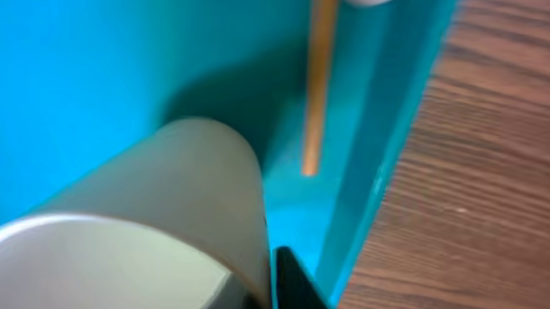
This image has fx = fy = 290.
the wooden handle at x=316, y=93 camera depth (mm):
119
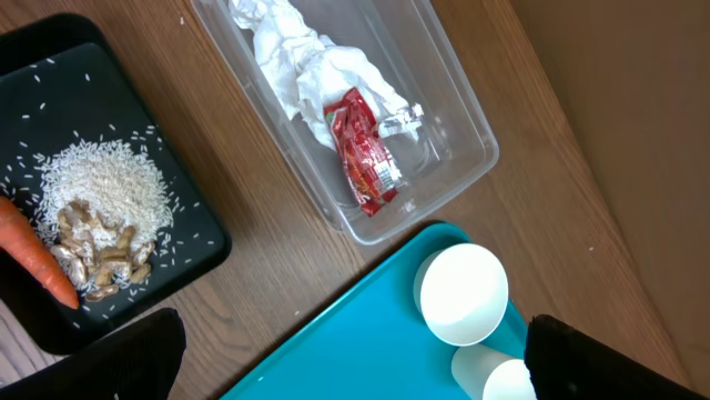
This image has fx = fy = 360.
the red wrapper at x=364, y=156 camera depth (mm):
404
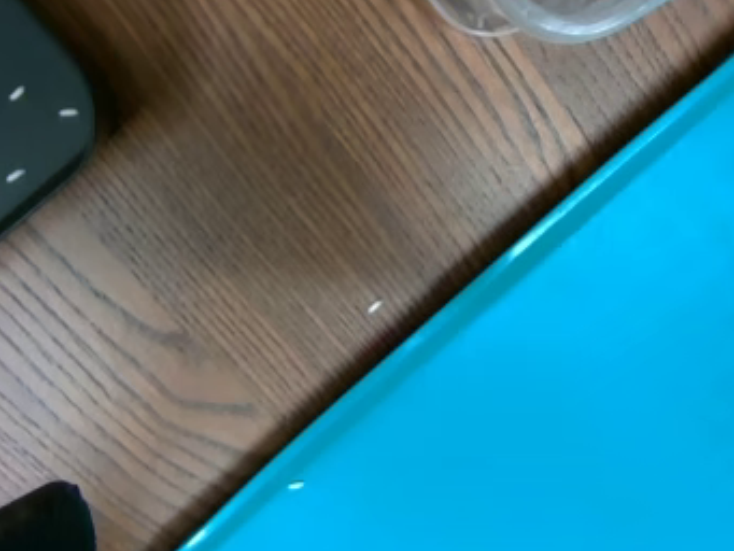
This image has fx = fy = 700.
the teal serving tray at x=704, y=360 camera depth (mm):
271
